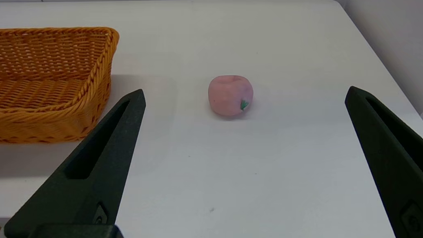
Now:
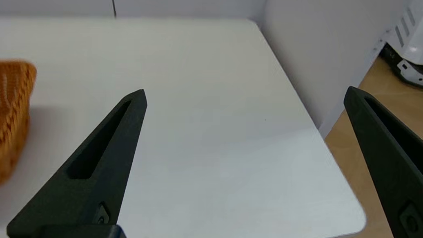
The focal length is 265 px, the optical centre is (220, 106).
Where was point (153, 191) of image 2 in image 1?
[221, 160]
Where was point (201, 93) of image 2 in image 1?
[276, 69]
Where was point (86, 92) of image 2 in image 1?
[161, 63]
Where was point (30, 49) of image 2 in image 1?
[115, 26]
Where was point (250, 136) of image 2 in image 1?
[331, 116]
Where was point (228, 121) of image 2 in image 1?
[306, 99]
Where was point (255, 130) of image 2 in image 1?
[338, 110]
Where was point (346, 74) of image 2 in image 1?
out of view
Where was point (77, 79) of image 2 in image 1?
[154, 52]
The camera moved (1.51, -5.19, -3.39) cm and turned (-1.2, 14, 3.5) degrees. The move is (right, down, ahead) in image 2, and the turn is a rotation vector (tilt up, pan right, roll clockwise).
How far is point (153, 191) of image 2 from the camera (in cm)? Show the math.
Same point in image 1: (221, 160)
Lens distortion: small
Corrected for the turn = (221, 160) rotated by (1.2, -14, -3.5) degrees = (158, 157)
Parallax in y = 157 - 191 = -34 px
Pixels from centre = 157 - 106 = 51 px
Depth = (focal length * move down - pixels from centre * move ahead) / parallax = (265 * (-5.19) - 51 * (-3.39)) / (-34) = (-1375.35 - (-172.89)) / (-34) = -1202.46 / (-34) = 35.4 cm
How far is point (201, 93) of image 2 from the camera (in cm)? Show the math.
Same point in image 1: (276, 69)
Lens distortion: small
Corrected for the turn = (276, 69) rotated by (1.2, -14, -3.5) degrees = (208, 63)
Parallax in y = 63 - 93 = -30 px
Pixels from centre = 63 - 106 = -43 px
Depth = (focal length * move down - pixels from centre * move ahead) / parallax = (265 * (-5.19) - (-43) * (-3.39)) / (-30) = (-1375.35 - 145.77) / (-30) = -1521.12 / (-30) = 50.7 cm
